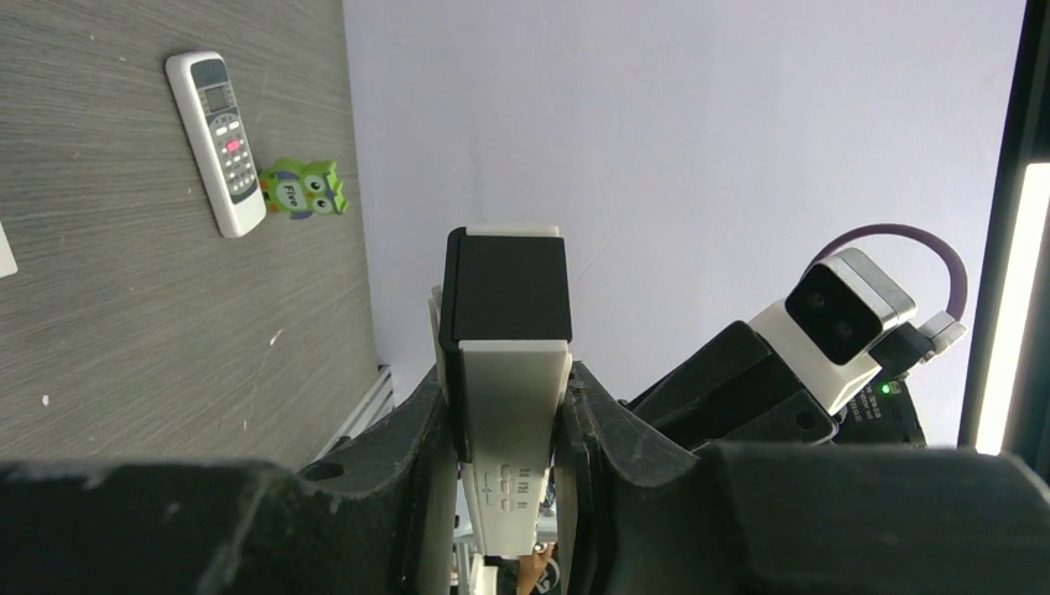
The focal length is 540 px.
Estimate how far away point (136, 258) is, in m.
0.33
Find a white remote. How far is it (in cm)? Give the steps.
Pixel: (198, 77)
Opposite edges: (190, 53), (249, 230)
Size in pixels = √((249 − 190)² + (230 − 53)²) = 187 px
Actual size ≈ 13.3 cm
Depth = focal length × actual size ÷ size in pixels = 540 × 13.3 ÷ 187 = 38.4 cm
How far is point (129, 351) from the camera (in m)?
0.33
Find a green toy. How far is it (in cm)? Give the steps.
Pixel: (300, 185)
Opposite edges: (298, 162), (306, 217)
Size in pixels = √((306 − 298)² + (217 − 162)²) = 56 px
Actual size ≈ 5.2 cm
Depth = focal length × actual size ÷ size in pixels = 540 × 5.2 ÷ 56 = 50.1 cm
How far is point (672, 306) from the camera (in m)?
0.83
